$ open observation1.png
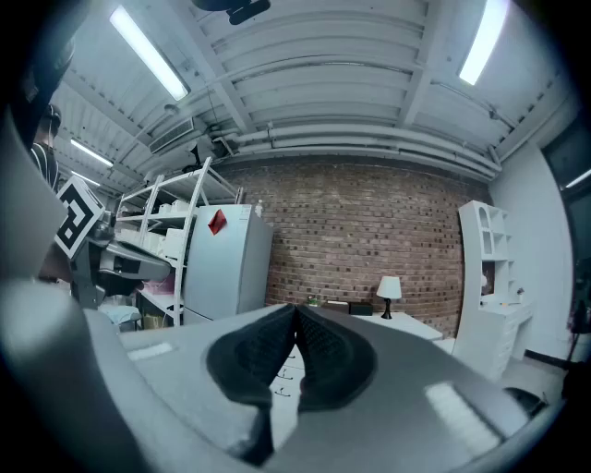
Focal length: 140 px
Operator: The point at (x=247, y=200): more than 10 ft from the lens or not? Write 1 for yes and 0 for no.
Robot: 0
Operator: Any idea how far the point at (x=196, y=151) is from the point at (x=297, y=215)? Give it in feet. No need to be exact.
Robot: The 3D distance between the point at (x=196, y=151) and the point at (x=297, y=215) comes to 6 ft.
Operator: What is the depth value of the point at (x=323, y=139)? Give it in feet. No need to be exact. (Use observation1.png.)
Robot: From where the picture was taken, the point at (x=323, y=139) is about 5 ft away.
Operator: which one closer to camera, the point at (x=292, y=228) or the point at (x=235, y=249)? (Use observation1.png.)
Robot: For the point at (x=292, y=228) versus the point at (x=235, y=249), closer to the camera is the point at (x=235, y=249).
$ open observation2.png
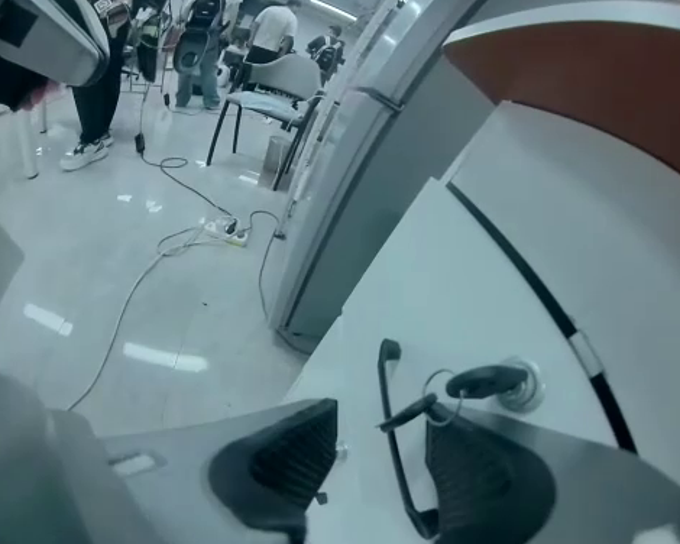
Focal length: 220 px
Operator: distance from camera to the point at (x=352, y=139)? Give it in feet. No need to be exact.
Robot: The range from the camera to the point at (x=352, y=139) is 1 ft.
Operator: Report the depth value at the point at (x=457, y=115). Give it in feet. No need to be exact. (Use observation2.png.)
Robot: The estimated depth of the point at (x=457, y=115) from the camera is 1 ft.
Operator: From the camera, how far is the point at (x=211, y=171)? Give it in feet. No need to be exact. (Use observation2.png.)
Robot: The point at (x=211, y=171) is at a depth of 4 ft.
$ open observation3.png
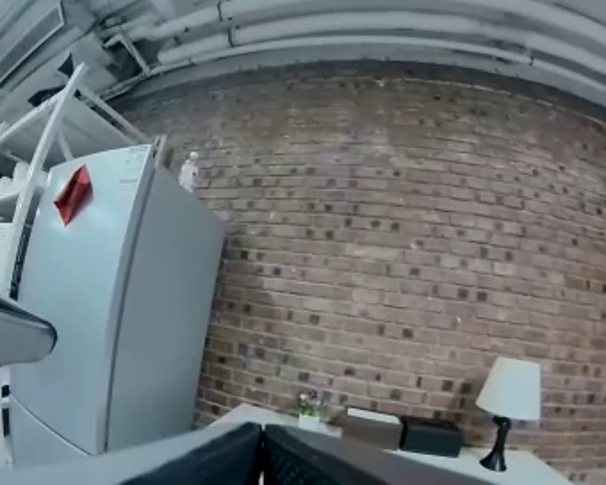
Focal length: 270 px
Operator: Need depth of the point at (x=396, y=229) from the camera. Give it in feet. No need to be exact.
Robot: Relative to the camera, the point at (x=396, y=229) sits at a depth of 4 ft.
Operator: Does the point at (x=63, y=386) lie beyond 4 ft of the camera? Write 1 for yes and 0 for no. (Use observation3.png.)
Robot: 0
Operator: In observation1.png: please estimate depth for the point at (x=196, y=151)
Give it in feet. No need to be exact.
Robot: The estimated depth of the point at (x=196, y=151) from the camera is 5 ft.
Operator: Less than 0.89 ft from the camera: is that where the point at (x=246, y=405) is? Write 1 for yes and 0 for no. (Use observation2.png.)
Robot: 0
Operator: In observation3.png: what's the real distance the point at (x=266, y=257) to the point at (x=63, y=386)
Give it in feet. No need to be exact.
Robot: As the crow flies, the point at (x=266, y=257) to the point at (x=63, y=386) is 3 ft.
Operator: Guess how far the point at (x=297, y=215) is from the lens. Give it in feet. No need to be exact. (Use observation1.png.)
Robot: Measured from the camera, the point at (x=297, y=215) is 5 ft away.
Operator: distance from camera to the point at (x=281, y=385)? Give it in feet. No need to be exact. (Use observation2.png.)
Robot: The point at (x=281, y=385) appears at a camera distance of 2 ft.
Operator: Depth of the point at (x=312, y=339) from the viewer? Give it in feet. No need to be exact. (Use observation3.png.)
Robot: The distance from the camera to the point at (x=312, y=339) is 3 ft.
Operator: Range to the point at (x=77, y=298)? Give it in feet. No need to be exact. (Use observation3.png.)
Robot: The distance from the camera to the point at (x=77, y=298) is 2 ft.
